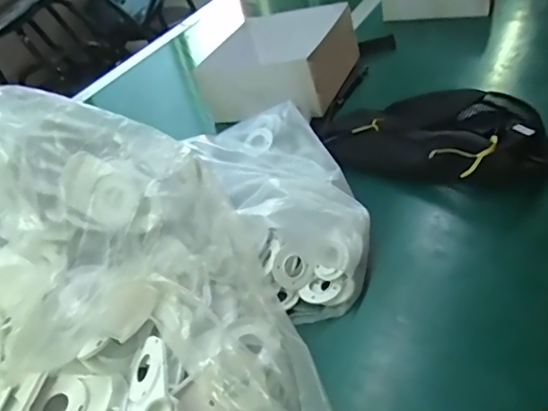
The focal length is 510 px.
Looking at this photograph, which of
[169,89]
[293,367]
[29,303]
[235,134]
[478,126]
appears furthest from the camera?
[169,89]

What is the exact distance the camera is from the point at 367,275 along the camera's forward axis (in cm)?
51.6

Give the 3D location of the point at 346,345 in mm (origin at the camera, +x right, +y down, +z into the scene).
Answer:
(66, 128, 464)

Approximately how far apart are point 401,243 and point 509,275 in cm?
11.1

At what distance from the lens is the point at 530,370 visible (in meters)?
0.42

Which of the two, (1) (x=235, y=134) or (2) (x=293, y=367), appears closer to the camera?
(2) (x=293, y=367)

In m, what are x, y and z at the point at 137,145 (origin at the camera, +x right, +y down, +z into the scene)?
(-0.146, -0.064, 0.553)

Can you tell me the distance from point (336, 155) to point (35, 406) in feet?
1.36

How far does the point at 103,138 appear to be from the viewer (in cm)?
54.7

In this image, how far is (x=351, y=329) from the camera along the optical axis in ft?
1.57

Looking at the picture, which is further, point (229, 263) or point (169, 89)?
point (169, 89)

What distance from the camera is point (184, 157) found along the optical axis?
50.4cm

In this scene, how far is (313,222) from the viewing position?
1.635ft

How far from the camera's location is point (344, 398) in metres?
0.42

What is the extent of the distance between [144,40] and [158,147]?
1758mm

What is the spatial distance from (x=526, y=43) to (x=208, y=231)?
2.030 feet

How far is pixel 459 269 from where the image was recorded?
514 mm

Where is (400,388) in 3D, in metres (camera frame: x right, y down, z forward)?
(0.104, 0.150, 0.419)

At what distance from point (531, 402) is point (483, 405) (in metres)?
0.04

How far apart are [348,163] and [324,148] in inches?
1.44

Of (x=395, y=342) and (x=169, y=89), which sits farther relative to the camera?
(x=169, y=89)

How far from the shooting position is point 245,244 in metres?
0.52

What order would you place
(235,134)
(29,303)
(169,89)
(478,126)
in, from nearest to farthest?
(29,303) → (478,126) → (235,134) → (169,89)
